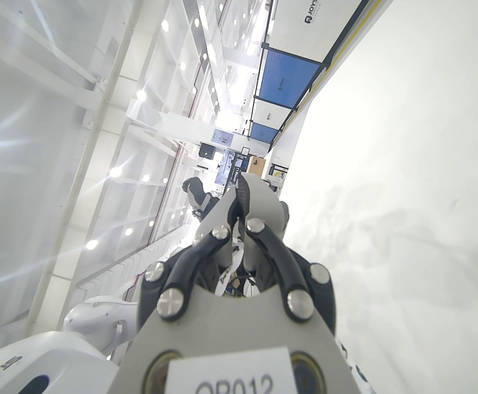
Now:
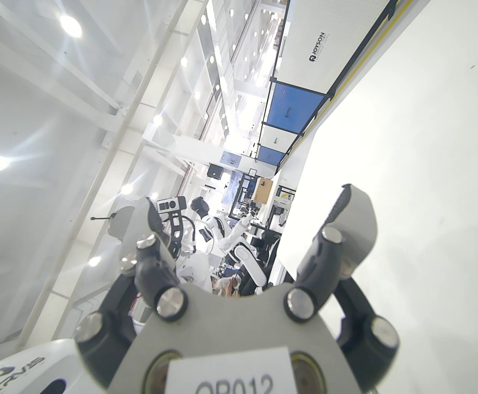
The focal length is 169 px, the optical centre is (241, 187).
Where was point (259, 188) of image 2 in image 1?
[252, 167]
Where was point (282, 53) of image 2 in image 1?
[275, 15]
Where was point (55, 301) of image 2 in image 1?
[57, 283]
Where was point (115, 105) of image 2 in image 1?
[92, 79]
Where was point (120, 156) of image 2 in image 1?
[104, 137]
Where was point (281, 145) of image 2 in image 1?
[274, 121]
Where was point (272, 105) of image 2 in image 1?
[264, 77]
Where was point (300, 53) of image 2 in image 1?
[295, 13]
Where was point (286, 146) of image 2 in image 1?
[279, 122]
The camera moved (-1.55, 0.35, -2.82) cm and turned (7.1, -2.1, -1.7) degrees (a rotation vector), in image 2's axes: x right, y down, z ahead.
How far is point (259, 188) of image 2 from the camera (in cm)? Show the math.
Same point in image 1: (252, 167)
Lens distortion: small
Without the rotation = (252, 167) rotated by (-7.1, 2.1, 1.7) degrees = (258, 188)
Shift in x = 258 - 259 = -1 px, too small to triangulate
Depth ≈ 190.6 cm
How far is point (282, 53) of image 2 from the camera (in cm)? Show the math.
Same point in image 1: (275, 15)
Lens distortion: small
Without the rotation = (275, 15) rotated by (-7.1, 2.1, 1.7) degrees = (282, 53)
Shift in x = 282 - 282 = 0 px, too small to triangulate
Depth ≈ 234.2 cm
